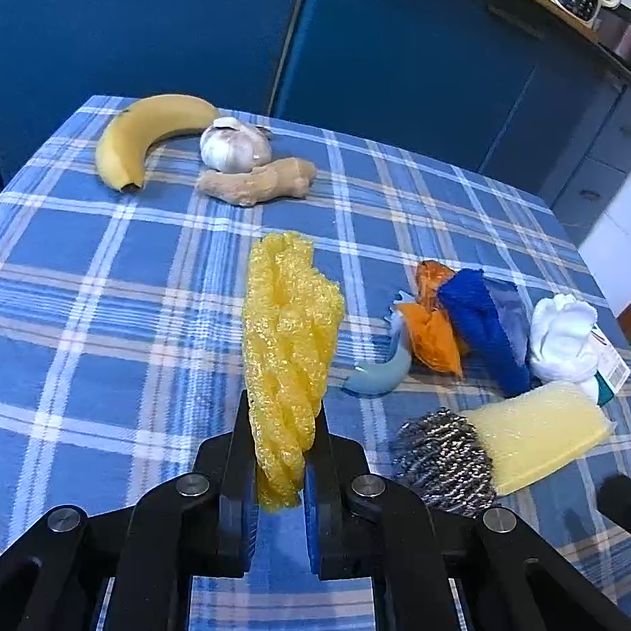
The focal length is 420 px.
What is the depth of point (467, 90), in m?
0.607
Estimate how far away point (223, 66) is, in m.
0.472
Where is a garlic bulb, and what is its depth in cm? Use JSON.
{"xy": [232, 146], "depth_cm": 29.7}
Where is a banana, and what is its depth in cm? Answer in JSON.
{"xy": [152, 118], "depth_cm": 30.1}
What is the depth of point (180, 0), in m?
0.386
